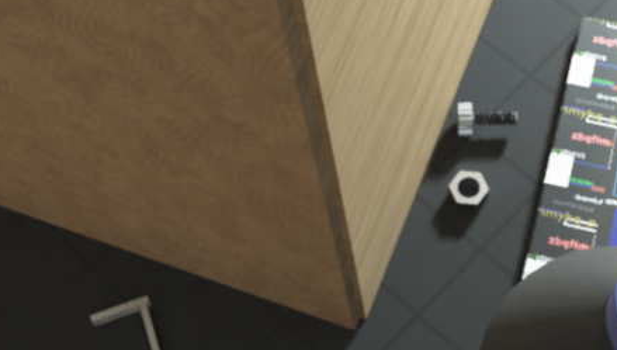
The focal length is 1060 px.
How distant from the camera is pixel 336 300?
52.3 cm

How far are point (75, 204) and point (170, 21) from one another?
249 mm

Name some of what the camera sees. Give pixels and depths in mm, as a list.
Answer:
- bolt [472, 120]: 593 mm
- nut [468, 180]: 585 mm

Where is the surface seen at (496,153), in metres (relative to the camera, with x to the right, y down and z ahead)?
(0.107, -0.012, 0.596)

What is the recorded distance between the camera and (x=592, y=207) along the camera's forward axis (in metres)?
0.563

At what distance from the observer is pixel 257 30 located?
1.005ft

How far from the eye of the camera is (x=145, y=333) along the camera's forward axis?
1.869 feet

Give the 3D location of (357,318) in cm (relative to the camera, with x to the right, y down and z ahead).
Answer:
(2.6, 7.6, 55.8)

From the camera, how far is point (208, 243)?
522 mm

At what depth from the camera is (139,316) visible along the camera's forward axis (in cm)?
57.8

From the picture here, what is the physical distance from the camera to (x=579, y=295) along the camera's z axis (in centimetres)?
27.6

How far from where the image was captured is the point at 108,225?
563 mm
